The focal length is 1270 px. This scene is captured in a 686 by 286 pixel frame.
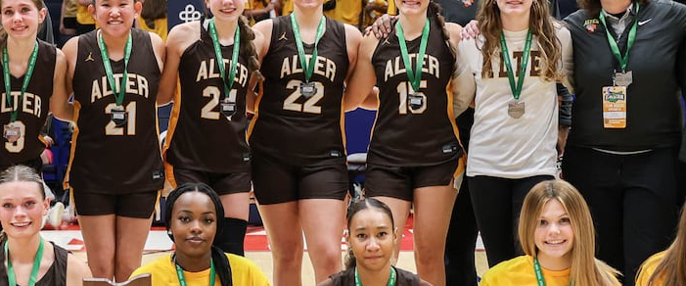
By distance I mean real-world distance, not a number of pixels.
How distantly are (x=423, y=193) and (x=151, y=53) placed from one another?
1.17 m

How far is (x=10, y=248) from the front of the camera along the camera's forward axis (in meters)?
4.00

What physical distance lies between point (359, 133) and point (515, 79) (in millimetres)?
5063

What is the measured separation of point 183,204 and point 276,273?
1.12 meters

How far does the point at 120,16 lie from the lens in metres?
4.67

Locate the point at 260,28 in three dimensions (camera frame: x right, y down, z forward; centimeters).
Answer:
(-32, -44, 495)

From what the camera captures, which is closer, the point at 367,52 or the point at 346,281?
the point at 346,281

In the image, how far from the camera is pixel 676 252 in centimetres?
420

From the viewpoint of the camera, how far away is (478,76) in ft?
15.8

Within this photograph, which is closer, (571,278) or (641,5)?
(571,278)

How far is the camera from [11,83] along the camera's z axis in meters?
4.64

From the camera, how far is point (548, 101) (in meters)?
4.79

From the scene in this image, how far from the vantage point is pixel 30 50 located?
184 inches

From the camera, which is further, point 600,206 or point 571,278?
point 600,206

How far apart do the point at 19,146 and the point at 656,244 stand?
2.35 meters

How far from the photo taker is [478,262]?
8.17 m

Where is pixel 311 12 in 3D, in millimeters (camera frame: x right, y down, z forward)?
(-122, -497, 4896)

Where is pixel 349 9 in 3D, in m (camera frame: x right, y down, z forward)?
(0.06, -1.36, 13.19)

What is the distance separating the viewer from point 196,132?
15.7 feet

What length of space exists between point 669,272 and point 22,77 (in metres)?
2.36

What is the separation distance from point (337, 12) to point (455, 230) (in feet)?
25.8
